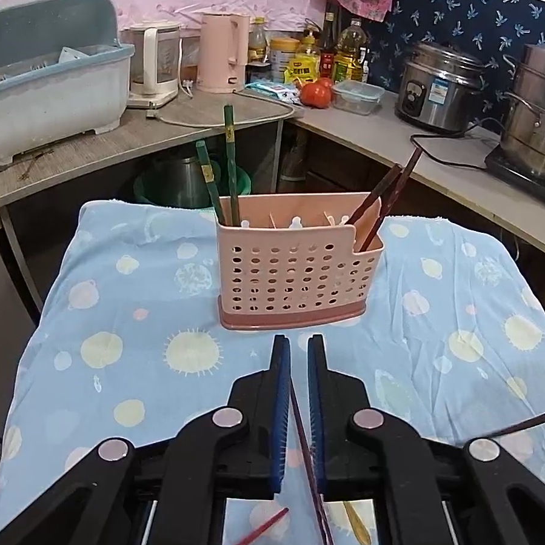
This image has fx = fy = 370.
Q1. What camera-frame translation would place the red chopstick seen at <259, 531> exactly where the pink perforated plastic utensil caddy seen at <282, 277> is (left/right, up/down, forward/back)? Use cm.
A1. right: 1.7, up: 21.1, forward: 14.6

Q2. From this view, does the pink perforated plastic utensil caddy seen at <282, 277> appear wider than 40 cm? True or false?
A2. False

